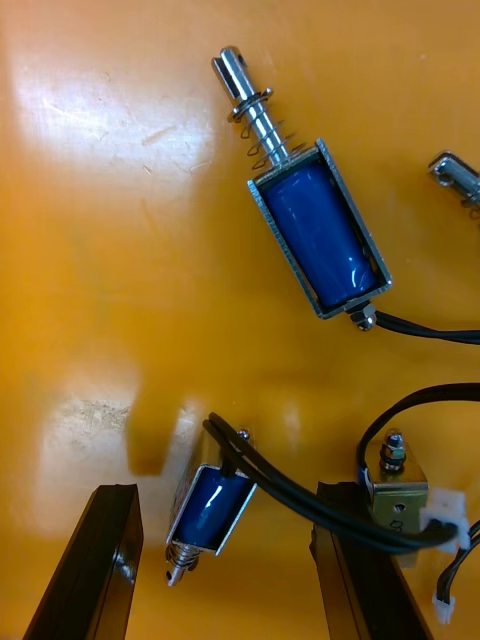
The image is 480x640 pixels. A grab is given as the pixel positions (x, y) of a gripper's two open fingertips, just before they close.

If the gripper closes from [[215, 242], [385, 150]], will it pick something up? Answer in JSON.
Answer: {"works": true}

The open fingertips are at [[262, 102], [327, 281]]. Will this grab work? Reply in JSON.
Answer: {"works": false, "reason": "too_narrow"}

